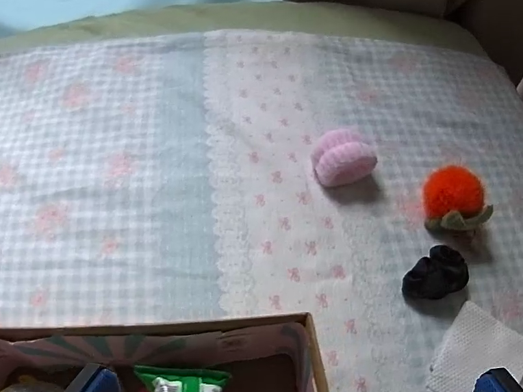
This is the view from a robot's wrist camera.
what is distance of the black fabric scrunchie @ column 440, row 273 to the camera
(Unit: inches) about 16.6in
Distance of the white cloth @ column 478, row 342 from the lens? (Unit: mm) about 417mm
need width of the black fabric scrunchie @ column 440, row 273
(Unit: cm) about 6.6cm
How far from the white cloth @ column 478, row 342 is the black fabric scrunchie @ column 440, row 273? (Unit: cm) about 8.8cm
